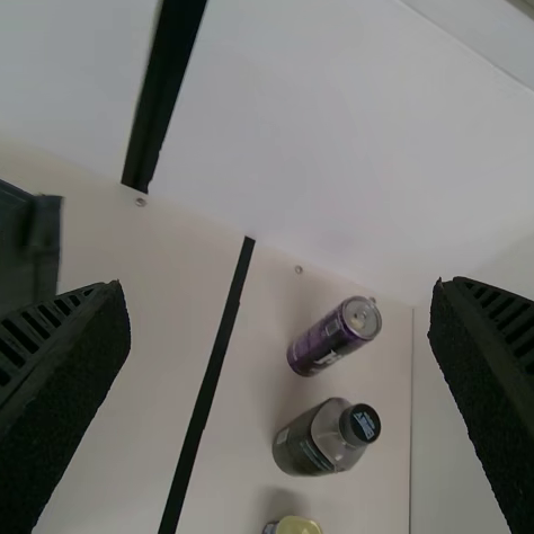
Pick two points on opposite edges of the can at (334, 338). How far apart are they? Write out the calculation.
True size ≈ 5.2 cm
Opposite edges: (322, 318), (345, 355)
Apparent size = sqrt((345 - 322)^2 + (355 - 318)^2) = 44 px
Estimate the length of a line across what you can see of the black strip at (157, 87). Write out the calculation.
True size ≈ 3.8 cm
Opposite edges: (143, 84), (177, 93)
Apparent size = sqrt((177 - 143)^2 + (93 - 84)^2) = 35 px
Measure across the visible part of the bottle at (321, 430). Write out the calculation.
True size ≈ 7.1 cm
Opposite edges: (310, 409), (344, 470)
Apparent size = sqrt((344 - 310)^2 + (470 - 409)^2) = 70 px
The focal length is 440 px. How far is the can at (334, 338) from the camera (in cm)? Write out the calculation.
Distance = focal length * true size / apparent size = 440 * 5.2 / 44 = 52.0 cm
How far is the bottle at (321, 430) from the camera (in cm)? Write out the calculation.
Distance = focal length * true size / apparent size = 440 * 7.1 / 70 = 44.6 cm
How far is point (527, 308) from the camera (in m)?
0.095
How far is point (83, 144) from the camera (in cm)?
58.2
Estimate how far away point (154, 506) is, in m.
0.462
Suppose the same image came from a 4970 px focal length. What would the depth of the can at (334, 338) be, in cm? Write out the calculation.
Distance = focal length * true size / apparent size = 4970 * 5.2 / 44 = 587.4 cm
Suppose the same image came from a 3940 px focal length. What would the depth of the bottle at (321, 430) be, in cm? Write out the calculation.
Distance = focal length * true size / apparent size = 3940 * 7.1 / 70 = 399.6 cm
